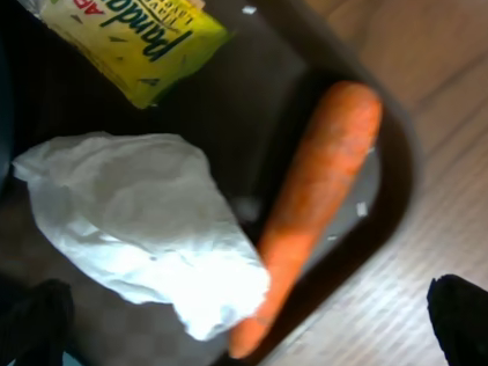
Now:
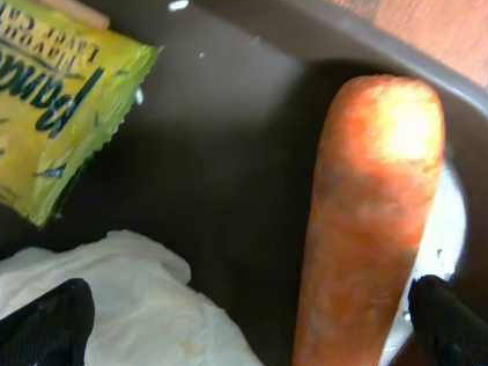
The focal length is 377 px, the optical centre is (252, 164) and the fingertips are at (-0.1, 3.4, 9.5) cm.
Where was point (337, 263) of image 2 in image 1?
[306, 177]
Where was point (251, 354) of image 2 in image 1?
[238, 224]
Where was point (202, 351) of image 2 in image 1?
[209, 217]
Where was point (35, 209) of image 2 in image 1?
[137, 99]
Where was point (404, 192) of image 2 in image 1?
[354, 144]
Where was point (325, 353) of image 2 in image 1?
[284, 229]
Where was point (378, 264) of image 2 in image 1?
[330, 181]
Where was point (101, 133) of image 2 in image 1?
[185, 69]
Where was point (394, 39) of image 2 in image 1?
[366, 70]
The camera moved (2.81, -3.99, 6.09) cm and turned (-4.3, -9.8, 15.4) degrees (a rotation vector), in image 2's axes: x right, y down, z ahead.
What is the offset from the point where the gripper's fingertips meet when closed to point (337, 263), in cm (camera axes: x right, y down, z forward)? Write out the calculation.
Match in image 1: (306, 177)
Lens distortion: small
Corrected for the turn = (306, 177) rotated by (4.3, 9.8, -15.4) degrees = (371, 125)
Disparity in y = 125 - 263 = -138 px
Pixels from centre = 125 - 164 = -39 px
Depth = (focal length * move down - pixels from centre * move ahead) / disparity = (377 * (-3.99) - (-39) * 6.09) / (-138) = (-1504.23 - (-237.51)) / (-138) = -1266.72 / (-138) = 9.2 cm
Right of the camera = (x - centre x) * depth / focal length = (337 - 252) * 9.2 / 377 = 2.1 cm
Down from the camera = (y - centre y) * depth / focal length = (263 - 164) * 9.2 / 377 = 2.4 cm
Offset = (right, down, depth) - fingertips = (2.1, 2.4, 9.2) - (-0.1, 3.4, 9.5) = (2.2, -1.0, -0.3) cm
Between the fingers? maybe
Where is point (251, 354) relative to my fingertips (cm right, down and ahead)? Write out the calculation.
Match in image 1: (238, 224)
Lens distortion: small
Corrected for the turn = (238, 224) rotated by (4.3, 9.8, -15.4) degrees = (315, 189)
Disparity in y = 189 - 354 = -165 px
Pixels from centre = 189 - 164 = 25 px
Depth = (focal length * move down - pixels from centre * move ahead) / disparity = (377 * (-3.99) - 25 * 6.09) / (-165) = (-1504.23 - 152.25) / (-165) = -1656.48 / (-165) = 10.0 cm
Right of the camera = (x - centre x) * depth / focal length = (251 - 252) * 10.0 / 377 = 0.0 cm
Down from the camera = (y - centre y) * depth / focal length = (354 - 164) * 10.0 / 377 = 5.0 cm
Offset = (right, down, depth) - fingertips = (0.0, 5.0, 10.0) - (-0.1, 3.4, 9.5) = (0.1, 1.6, 0.5) cm
Between the fingers? maybe
